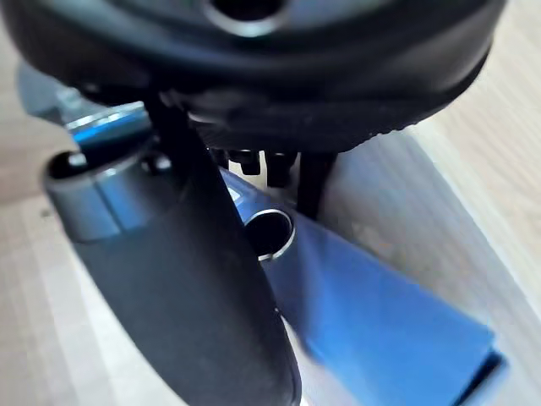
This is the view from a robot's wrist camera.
further back: the spot at (150,54) or the spot at (423,312) ... spot at (423,312)
nearer item, the spot at (230,308) vs the spot at (306,271) ... spot at (230,308)
the spot at (234,227) depth from viewpoint (mm) ... 71
